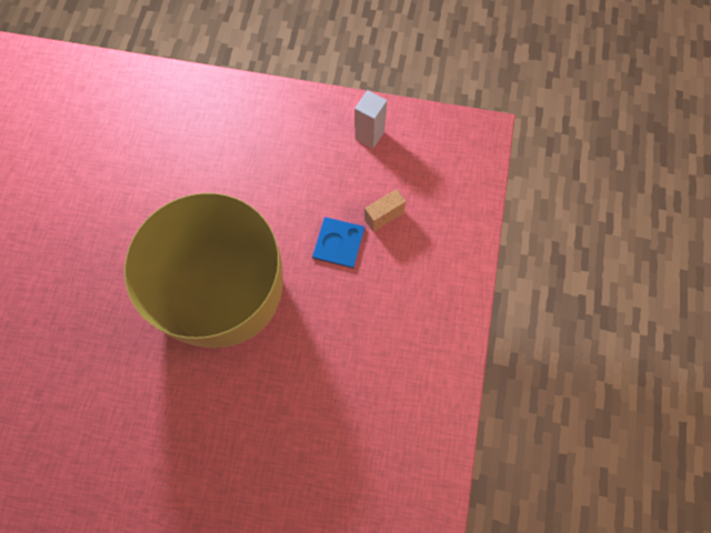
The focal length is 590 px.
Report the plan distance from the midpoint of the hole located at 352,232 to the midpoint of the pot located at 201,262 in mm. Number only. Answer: 219
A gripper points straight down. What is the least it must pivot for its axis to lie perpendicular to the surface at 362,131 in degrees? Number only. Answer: 90
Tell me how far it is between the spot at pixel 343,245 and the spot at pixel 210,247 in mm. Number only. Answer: 210
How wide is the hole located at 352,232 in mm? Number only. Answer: 17
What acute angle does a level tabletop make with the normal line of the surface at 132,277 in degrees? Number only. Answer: 1
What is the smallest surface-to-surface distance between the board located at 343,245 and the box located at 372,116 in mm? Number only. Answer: 141
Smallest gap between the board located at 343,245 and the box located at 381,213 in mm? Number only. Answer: 7
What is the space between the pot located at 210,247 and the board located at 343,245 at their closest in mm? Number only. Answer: 56
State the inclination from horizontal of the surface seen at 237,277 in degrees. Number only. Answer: 0
